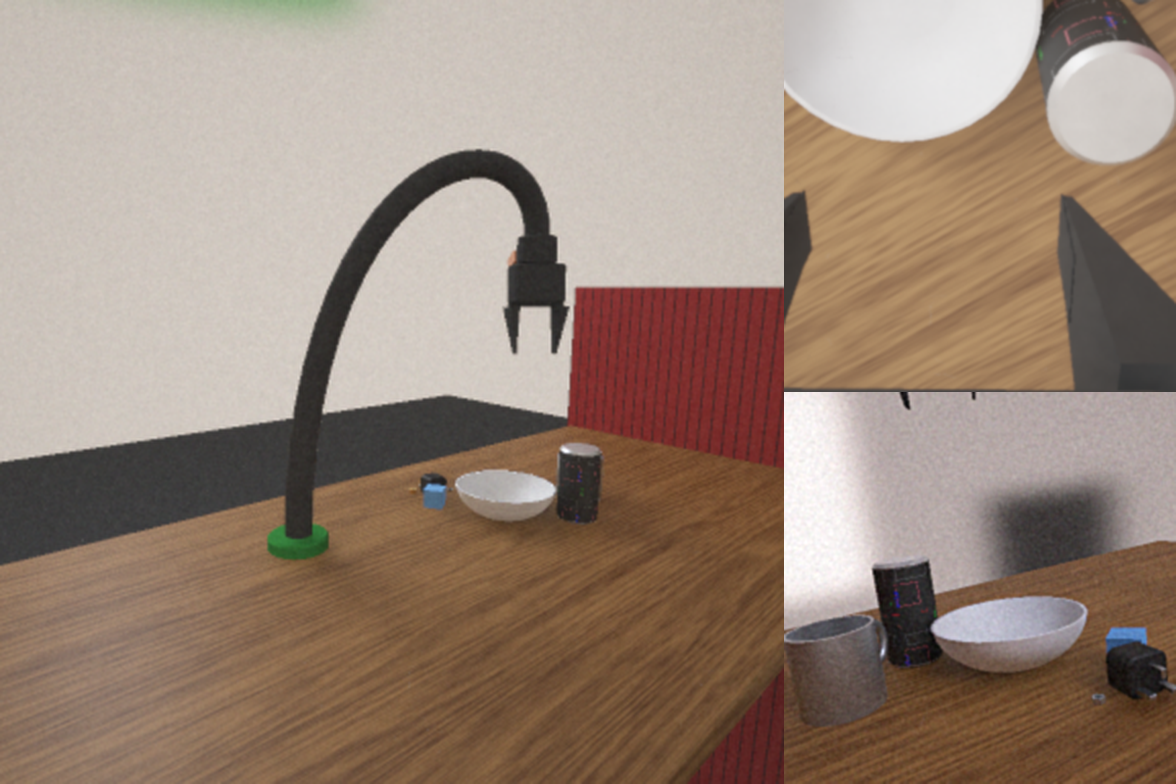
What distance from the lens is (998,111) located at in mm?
448

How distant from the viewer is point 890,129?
0.41 m

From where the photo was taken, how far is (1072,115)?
0.32 m

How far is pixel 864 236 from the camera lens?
50.3cm
